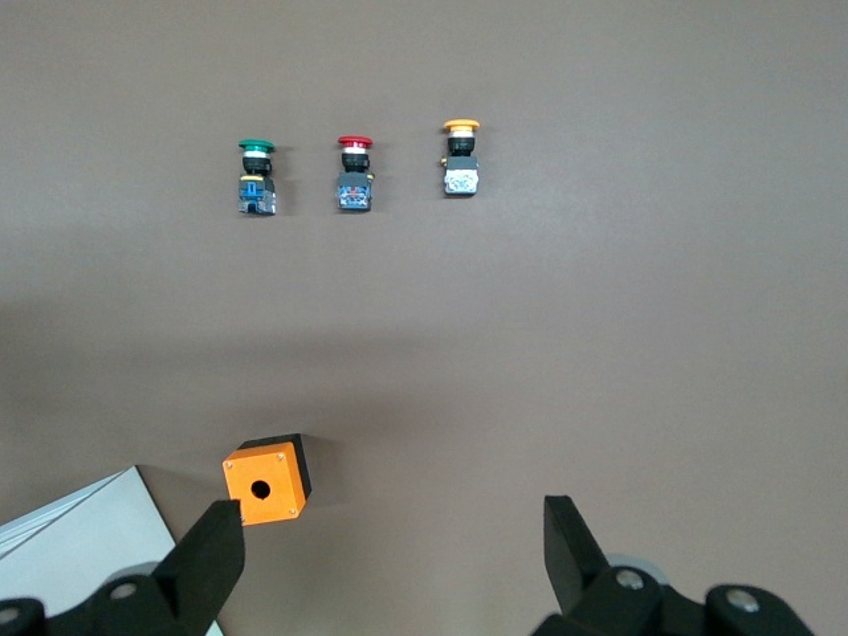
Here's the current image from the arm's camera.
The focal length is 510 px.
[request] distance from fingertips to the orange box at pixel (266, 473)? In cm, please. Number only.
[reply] 44.8
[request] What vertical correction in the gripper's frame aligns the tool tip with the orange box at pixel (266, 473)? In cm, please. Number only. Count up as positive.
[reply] -15.6
